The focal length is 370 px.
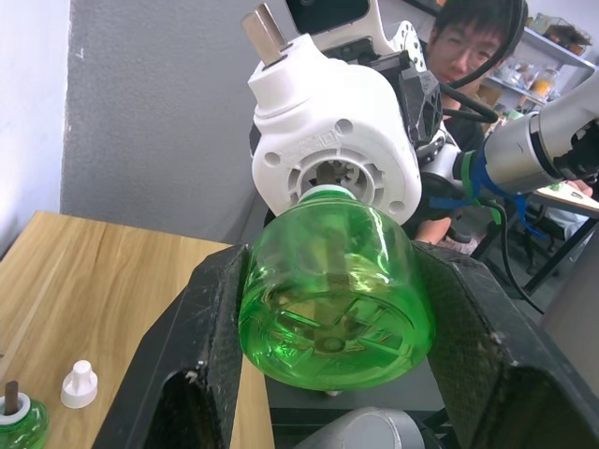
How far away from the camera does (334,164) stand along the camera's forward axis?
123 millimetres

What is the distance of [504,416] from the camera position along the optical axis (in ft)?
0.200

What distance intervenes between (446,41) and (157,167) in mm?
678

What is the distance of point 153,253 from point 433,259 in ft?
1.397

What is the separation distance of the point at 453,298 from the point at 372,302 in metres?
0.016

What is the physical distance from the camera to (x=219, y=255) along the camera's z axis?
0.287ft

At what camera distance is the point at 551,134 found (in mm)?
276

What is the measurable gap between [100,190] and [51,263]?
295 mm

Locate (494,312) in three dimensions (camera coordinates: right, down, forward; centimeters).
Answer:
(3.4, 1.5, 6.4)

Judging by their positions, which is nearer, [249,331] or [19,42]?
[249,331]

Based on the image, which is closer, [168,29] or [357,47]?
[357,47]

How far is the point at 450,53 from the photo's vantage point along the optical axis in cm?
82.4

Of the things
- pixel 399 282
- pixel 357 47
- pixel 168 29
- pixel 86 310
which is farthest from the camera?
pixel 168 29

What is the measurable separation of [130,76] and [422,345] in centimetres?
63.2

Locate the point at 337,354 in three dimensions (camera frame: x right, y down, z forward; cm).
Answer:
(0.9, 3.1, 8.8)

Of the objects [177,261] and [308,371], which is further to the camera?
[177,261]

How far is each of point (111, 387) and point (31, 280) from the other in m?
0.153

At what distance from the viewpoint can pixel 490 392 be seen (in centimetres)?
6.1

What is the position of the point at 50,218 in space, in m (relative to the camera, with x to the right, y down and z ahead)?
(-0.304, -0.007, 0.456)

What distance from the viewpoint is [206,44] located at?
0.589 metres

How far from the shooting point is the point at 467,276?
7.3 centimetres

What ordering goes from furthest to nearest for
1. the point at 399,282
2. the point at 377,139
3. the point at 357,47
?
the point at 357,47 → the point at 377,139 → the point at 399,282

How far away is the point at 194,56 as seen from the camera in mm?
594
